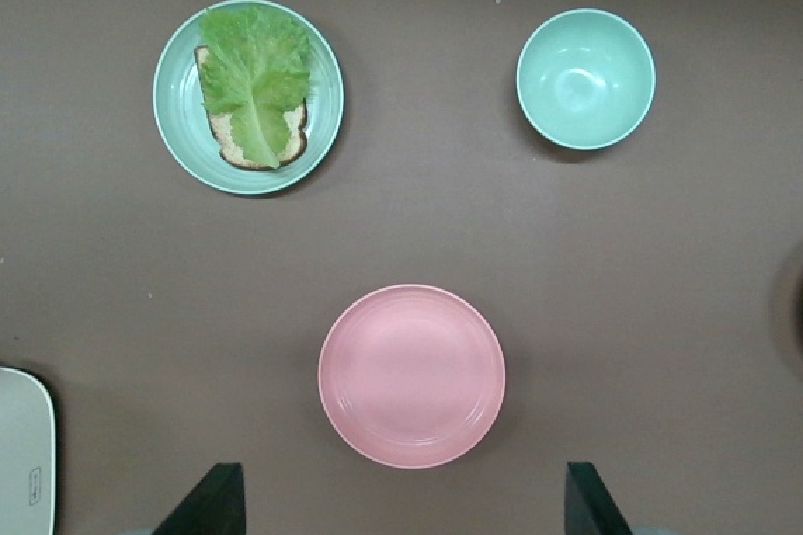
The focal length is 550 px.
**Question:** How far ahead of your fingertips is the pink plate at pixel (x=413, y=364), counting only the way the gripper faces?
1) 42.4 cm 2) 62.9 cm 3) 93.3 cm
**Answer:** 1) 42.4 cm

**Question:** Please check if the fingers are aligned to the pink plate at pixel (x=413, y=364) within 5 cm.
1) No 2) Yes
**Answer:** 1) No

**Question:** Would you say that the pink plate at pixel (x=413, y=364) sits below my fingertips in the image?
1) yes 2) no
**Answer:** 2) no

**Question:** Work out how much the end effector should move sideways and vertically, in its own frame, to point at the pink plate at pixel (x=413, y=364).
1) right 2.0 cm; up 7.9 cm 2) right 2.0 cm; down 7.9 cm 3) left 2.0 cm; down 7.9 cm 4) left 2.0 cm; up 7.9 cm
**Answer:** 3) left 2.0 cm; down 7.9 cm

